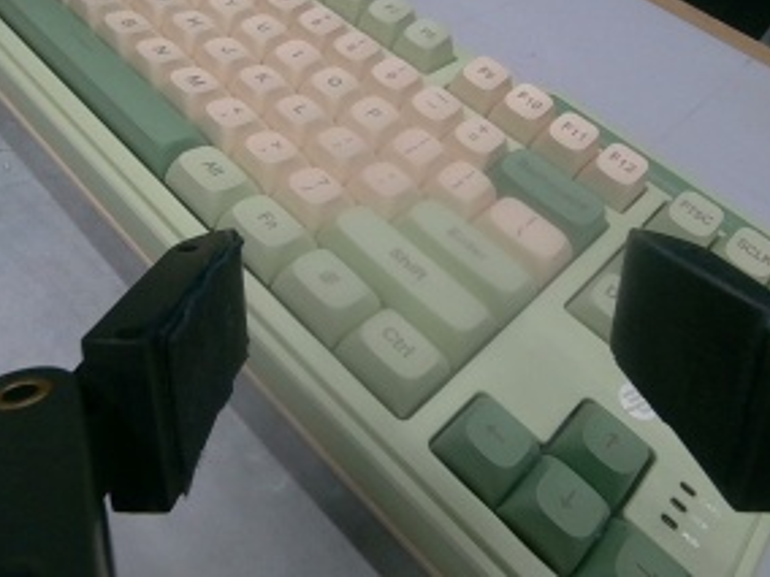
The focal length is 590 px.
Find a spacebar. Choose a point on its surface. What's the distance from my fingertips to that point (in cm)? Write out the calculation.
Where the fingertips would meet: pixel (430, 286), depth: about 11.2 cm
Spacebar: pixel (112, 88), depth: about 17.5 cm
Ahead = object depth - fingertip depth = 17.5 - 11.2 = 6.3 cm
Right of the fingertips: about -9.0 cm
Down from the fingertips: about -5.5 cm
Straight-line distance = sqrt(ahead^2 + right^2 + down^2) = sqrt(6.3^2 + (-9.0)^2 + (-5.5)^2) = 12.3 cm
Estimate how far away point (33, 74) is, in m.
0.18
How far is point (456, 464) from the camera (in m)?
0.13
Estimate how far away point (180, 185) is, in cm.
16.0
